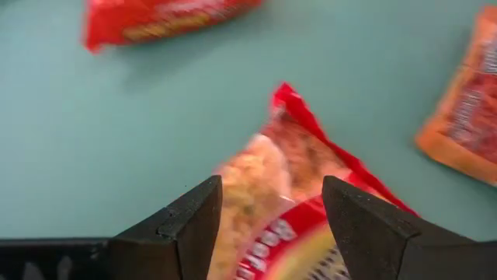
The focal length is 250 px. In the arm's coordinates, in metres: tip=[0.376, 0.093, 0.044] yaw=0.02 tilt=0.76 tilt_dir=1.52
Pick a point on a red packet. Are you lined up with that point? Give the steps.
Red packet: pixel (291, 197)
Spot straight below the gripper: (270, 191)
Offset right in the picture ~ 0.010 m
Offset up in the picture ~ -0.003 m
Picture right, in the arm's axes = (cos(yaw), sin(yaw)) = (cos(0.02), sin(0.02)) = (1.000, 0.020)
Picture up, in the arm's axes = (-sin(yaw), cos(yaw)) = (-0.020, 1.000)
Move = offset right * picture right + offset up * picture up = 0.010 * (1.000, 0.020) + (-0.003) * (-0.020, 1.000) = (0.010, -0.003) m
Target = tip + move = (0.376, 0.093) + (0.010, -0.003) = (0.386, 0.090) m
Distance to move = sqrt(0.010**2 + (-0.003)**2) = 0.010 m
Lined up (within 0.02 m)? 0.010 < 0.02, so yes
